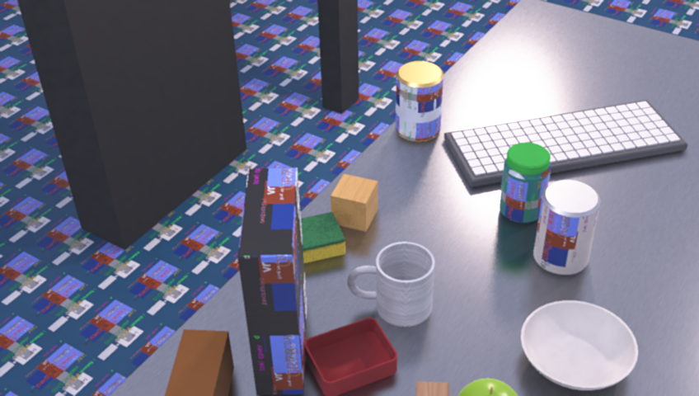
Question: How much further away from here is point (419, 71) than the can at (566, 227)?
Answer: About 10.0 inches.

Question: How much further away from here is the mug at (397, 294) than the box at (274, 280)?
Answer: About 6.5 inches.

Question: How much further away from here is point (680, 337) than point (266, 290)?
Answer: About 6.6 inches.

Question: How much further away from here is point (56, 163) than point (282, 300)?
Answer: About 69.6 inches.

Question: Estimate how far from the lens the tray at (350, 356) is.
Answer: About 43.2 inches.

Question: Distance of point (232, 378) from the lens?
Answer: About 42.4 inches.

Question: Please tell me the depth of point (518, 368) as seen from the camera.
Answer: About 42.6 inches.

